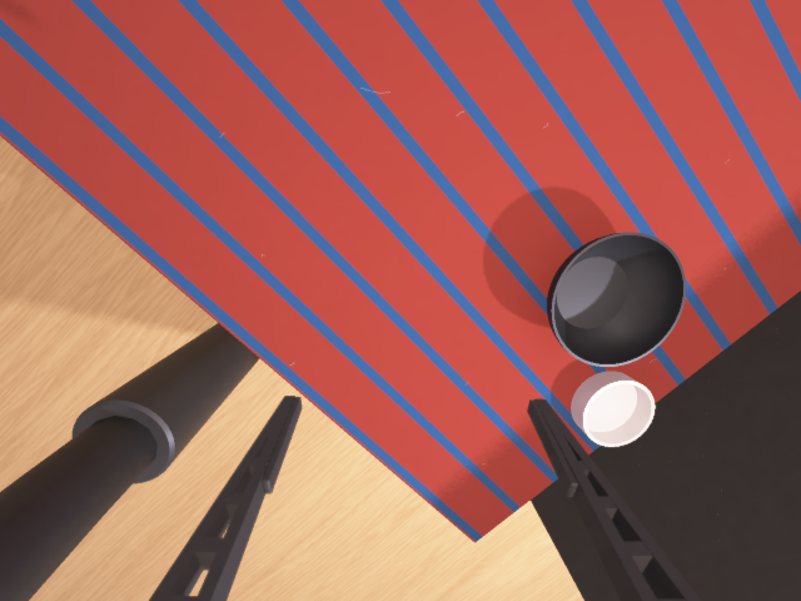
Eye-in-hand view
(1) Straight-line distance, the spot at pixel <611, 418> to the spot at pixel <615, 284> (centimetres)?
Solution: 14.8 cm
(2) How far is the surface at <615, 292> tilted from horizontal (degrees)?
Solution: 0 degrees
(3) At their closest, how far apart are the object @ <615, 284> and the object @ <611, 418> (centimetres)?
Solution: 3.2 cm
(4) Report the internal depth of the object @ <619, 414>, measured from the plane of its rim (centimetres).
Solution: 1.9 cm
